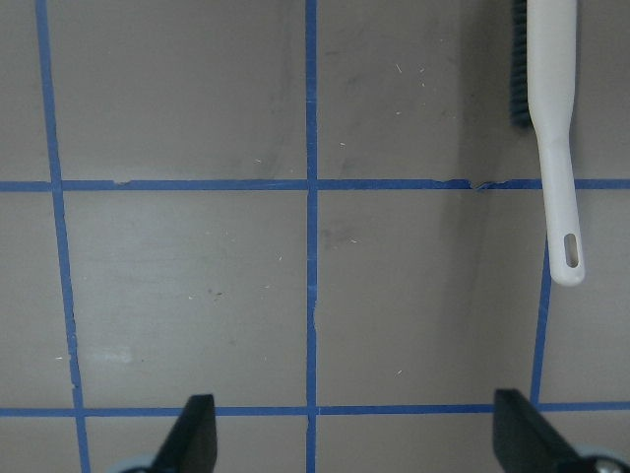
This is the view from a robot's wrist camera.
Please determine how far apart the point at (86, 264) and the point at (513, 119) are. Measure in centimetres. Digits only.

43.5

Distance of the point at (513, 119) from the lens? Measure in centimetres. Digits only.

43.1

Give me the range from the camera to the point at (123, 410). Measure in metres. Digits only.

0.482

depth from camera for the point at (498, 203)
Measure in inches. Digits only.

17.6

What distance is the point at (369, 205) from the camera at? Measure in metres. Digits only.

0.444

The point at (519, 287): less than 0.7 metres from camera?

Yep

